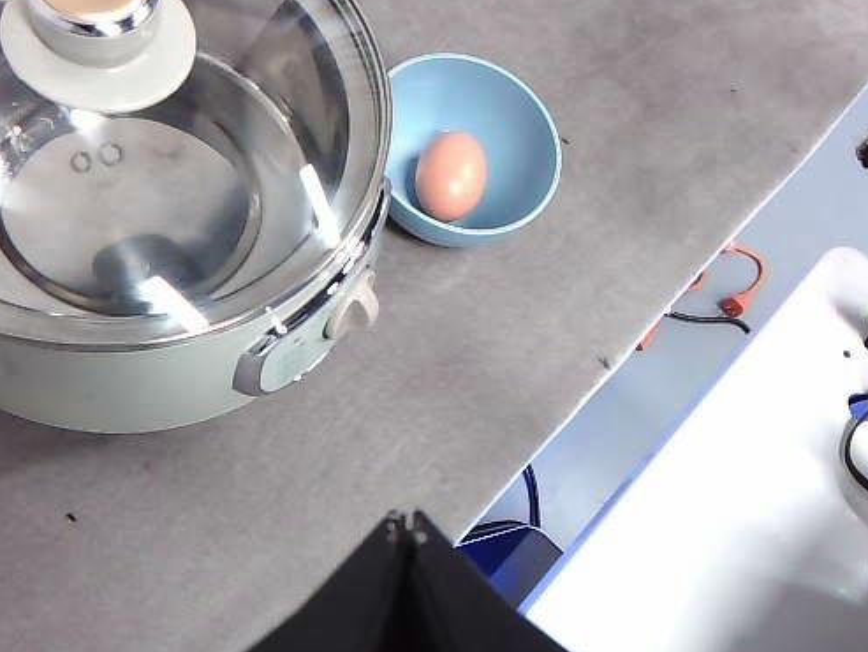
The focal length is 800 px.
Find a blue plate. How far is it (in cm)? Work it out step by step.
Location: (441, 92)
Endpoints: (474, 57), (474, 244)
Size in the image = 244 - 57 = 187 px
Actual size ≈ 11.5 cm
Depth = focal length × actual size / size in the image = 800 × 11.5 / 187 = 49.2 cm
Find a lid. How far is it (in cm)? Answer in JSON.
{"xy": [139, 198], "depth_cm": 40.8}
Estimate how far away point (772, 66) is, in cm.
60.8
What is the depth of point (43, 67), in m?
0.295
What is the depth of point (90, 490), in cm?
41.1
